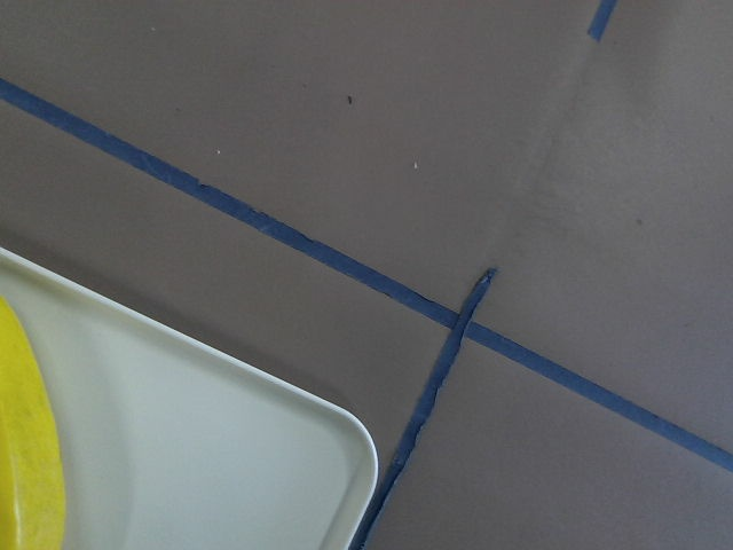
Input: Depth-wise, which is further back, the spot at pixel (72, 230) or the spot at pixel (691, 469)?
Output: the spot at pixel (691, 469)
Input: How far does the camera sit from the spot at pixel (685, 221)?
Output: about 343 mm
Input: distance camera the spot at pixel (242, 128)
Output: about 297 mm
Input: From the viewpoint of this shot, is the spot at pixel (314, 393) under 500 mm away?
Output: yes
Input: Under 200 mm from the camera, the spot at pixel (499, 509)?
Output: no
Input: the depth at the spot at pixel (184, 197)?
Output: about 288 mm
